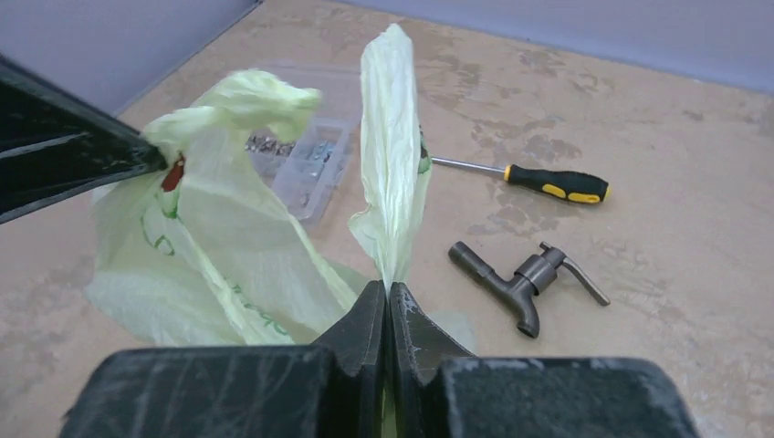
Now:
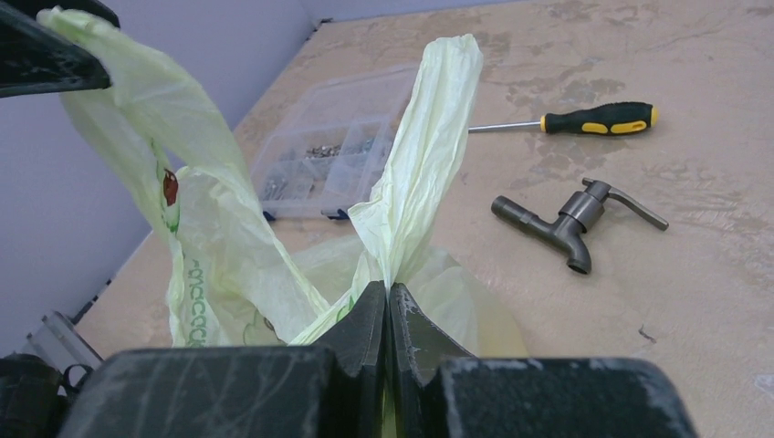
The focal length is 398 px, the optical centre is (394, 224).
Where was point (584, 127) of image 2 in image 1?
[545, 187]
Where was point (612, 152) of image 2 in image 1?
[565, 217]
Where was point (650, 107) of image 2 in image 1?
[606, 184]
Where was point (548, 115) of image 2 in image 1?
[513, 166]
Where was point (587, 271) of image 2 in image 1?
[534, 336]
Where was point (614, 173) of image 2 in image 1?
[565, 239]
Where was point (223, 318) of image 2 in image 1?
hidden
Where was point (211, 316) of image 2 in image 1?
hidden
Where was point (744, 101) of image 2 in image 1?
[675, 196]
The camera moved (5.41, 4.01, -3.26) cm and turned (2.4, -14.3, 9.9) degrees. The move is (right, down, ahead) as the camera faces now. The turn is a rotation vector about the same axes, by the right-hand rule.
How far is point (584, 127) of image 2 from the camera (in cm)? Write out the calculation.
Match in image 1: (545, 187)
Lens distortion: small
Corrected for the turn = (545, 187) rotated by (-2.4, 14.3, -9.9) degrees = (663, 162)
Disparity in x = 663 - 584 = 79 px
Pixels from centre = 663 - 394 = 269 px
Depth = (focal length * move right - pixels from centre * move ahead) / disparity = (398 * 5.41 - 269 * (-3.26)) / 79 = (2153.18 - (-876.94)) / 79 = 3030.12 / 79 = 38.4 cm
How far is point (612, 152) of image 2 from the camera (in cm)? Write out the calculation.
Match in image 1: (565, 217)
Lens distortion: small
Corrected for the turn = (565, 217) rotated by (-2.4, 14.3, -9.9) degrees = (696, 191)
Disparity in x = 696 - 612 = 84 px
Pixels from centre = 696 - 394 = 302 px
Depth = (focal length * move right - pixels from centre * move ahead) / disparity = (398 * 5.41 - 302 * (-3.26)) / 84 = (2153.18 - (-984.52)) / 84 = 3137.7 / 84 = 37.4 cm
